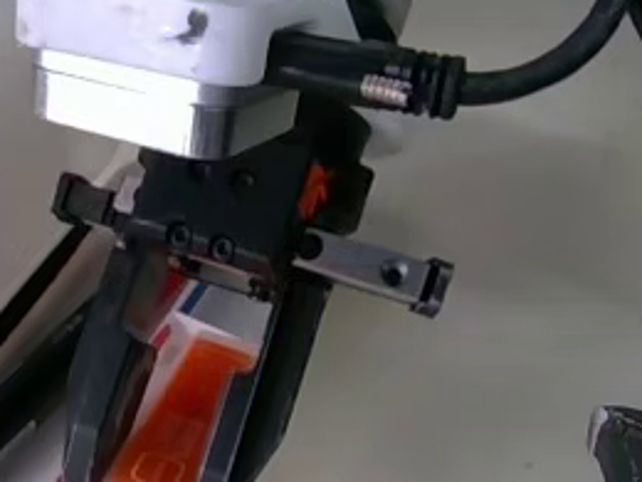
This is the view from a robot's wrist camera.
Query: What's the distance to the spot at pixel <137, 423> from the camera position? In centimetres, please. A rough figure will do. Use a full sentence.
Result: In this image, the depth of the spot at pixel <137, 423> is roughly 25 centimetres.
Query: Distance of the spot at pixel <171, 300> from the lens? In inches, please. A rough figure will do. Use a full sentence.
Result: The camera sees the spot at pixel <171, 300> at a depth of 10 inches.
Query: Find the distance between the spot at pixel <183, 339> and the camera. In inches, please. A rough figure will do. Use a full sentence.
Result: The distance between the lens and the spot at pixel <183, 339> is 12 inches.
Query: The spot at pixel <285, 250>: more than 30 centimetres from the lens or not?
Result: no
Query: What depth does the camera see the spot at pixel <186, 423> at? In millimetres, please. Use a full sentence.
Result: From the viewpoint of this photo, the spot at pixel <186, 423> is 255 millimetres away.
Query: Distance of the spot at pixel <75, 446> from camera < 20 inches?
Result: yes
